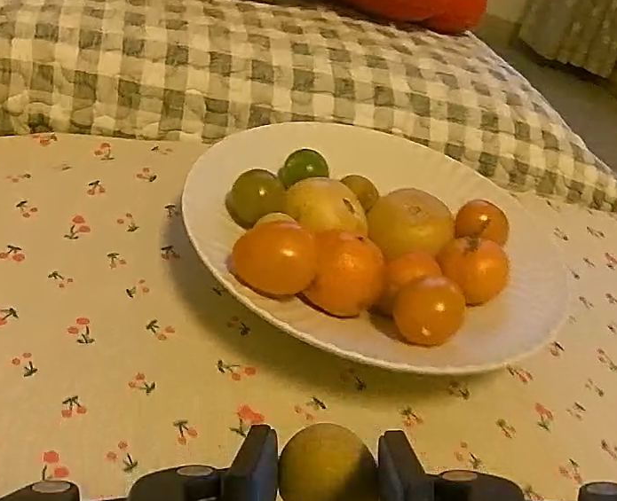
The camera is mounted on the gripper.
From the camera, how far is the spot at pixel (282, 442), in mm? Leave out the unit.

270

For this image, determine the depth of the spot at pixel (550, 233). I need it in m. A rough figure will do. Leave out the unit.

0.47

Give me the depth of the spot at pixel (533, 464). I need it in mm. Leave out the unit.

285

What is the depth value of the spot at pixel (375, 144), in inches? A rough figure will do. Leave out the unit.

17

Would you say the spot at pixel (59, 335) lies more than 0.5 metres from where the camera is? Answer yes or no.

no

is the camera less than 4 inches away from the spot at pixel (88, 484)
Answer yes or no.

no

